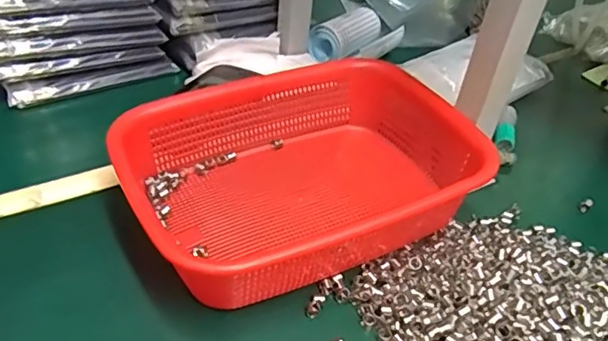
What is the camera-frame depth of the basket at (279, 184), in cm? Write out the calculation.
Edge pixels: (149, 240), (474, 123)
True size across the line of sight ≈ 29.5 cm
Size in the image = √((474 − 149)² + (240 − 123)²) = 345 px
Focal length ≈ 540 px
Distance from the camera = focal length × true size ÷ size in the image = 540 × 29.5 ÷ 345 = 46.2 cm
